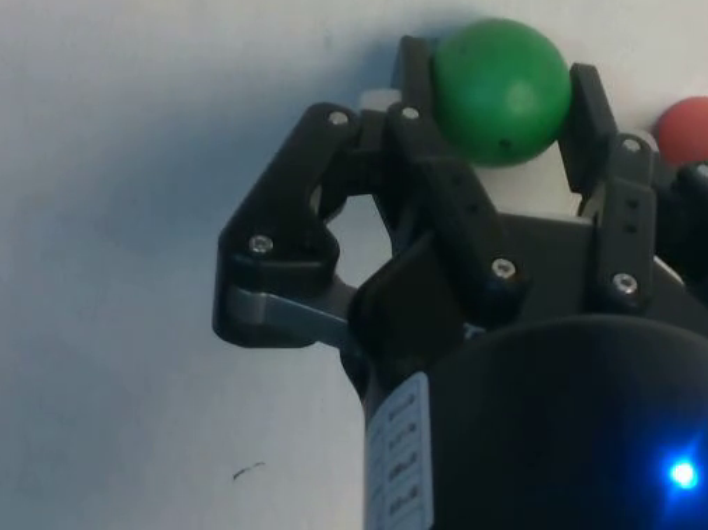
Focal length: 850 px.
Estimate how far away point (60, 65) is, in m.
0.252
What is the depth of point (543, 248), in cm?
15.3
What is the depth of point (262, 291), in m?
0.153
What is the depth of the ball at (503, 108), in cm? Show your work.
Real size ≈ 4.1 cm
Endpoints: (497, 18), (507, 166)
Apparent size = sqrt((507 - 497)^2 + (166 - 18)^2) = 148 px
Distance = focal length * real size / apparent size = 850 * 4.1 / 148 = 23.5 cm
